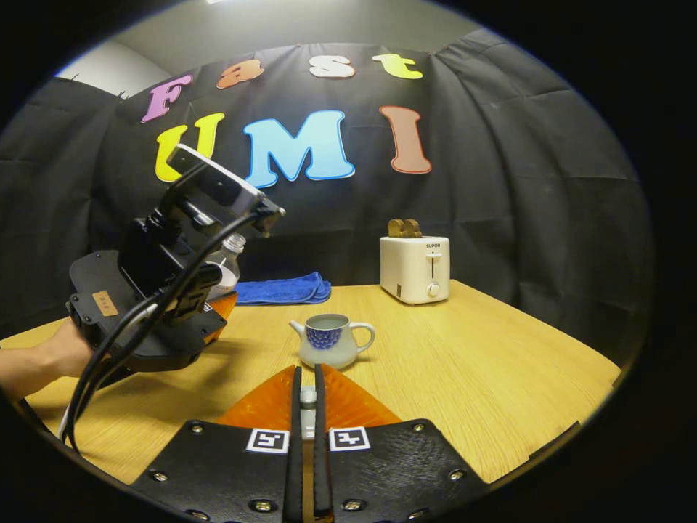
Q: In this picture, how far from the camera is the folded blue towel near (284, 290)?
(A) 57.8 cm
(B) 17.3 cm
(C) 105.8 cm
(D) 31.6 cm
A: A
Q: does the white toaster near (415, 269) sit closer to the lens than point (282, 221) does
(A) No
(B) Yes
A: B
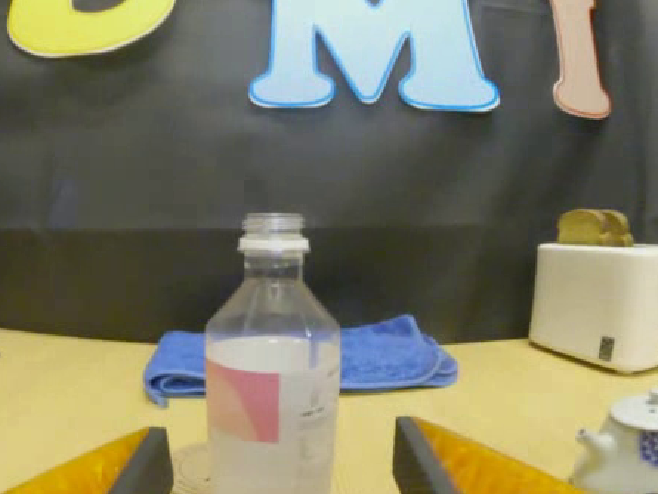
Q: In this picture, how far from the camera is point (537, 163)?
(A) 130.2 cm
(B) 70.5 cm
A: B
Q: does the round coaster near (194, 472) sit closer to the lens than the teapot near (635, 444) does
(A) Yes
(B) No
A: B
